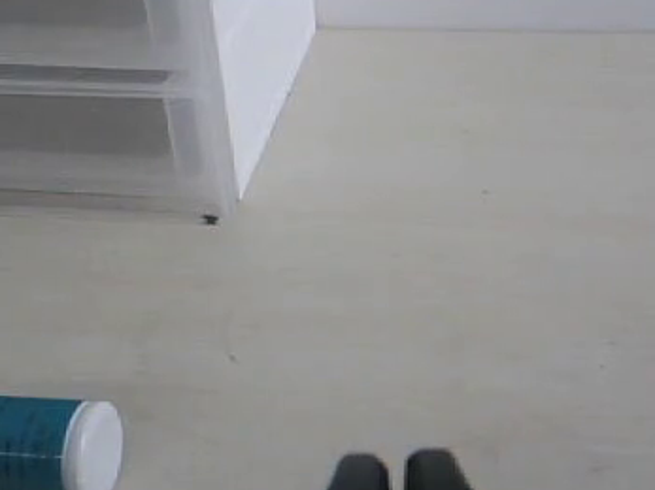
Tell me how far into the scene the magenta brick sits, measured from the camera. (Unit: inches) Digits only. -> Not in frame.
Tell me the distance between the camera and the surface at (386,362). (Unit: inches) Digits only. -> 15.1
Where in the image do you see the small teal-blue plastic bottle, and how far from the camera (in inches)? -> (0,453), 12.5 inches
